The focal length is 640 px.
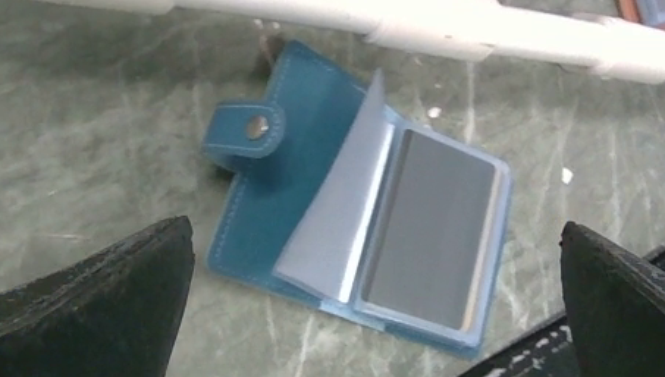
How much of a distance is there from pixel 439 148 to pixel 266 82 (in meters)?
0.09

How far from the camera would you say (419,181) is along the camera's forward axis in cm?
30.4

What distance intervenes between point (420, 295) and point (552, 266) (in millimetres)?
118

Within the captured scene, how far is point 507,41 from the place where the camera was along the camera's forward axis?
294 mm

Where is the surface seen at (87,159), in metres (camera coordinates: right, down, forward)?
(-0.093, -0.012, 0.255)

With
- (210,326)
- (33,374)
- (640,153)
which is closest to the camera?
(33,374)

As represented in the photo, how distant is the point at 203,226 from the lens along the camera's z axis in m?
0.27

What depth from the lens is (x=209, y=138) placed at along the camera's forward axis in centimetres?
24.9

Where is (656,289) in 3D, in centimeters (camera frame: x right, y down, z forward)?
(5.1, 1.6, 9.5)

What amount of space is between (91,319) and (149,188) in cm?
16.3

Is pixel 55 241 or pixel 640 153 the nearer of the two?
pixel 55 241

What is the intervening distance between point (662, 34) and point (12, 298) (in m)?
0.37

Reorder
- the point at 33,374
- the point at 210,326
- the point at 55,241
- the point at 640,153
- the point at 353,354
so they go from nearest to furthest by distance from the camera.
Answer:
the point at 33,374
the point at 55,241
the point at 210,326
the point at 353,354
the point at 640,153

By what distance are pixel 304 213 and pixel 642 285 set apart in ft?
0.61

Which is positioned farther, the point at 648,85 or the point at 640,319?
the point at 648,85

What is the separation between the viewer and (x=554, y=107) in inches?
15.18

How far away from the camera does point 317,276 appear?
0.27 m

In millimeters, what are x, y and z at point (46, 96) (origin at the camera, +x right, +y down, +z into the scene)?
(-107, -35, 250)

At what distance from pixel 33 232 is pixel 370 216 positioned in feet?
0.45

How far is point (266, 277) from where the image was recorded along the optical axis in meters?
0.26

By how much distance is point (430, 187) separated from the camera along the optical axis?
30.5 cm

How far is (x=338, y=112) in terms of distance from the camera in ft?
0.93

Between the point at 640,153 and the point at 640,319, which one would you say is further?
the point at 640,153
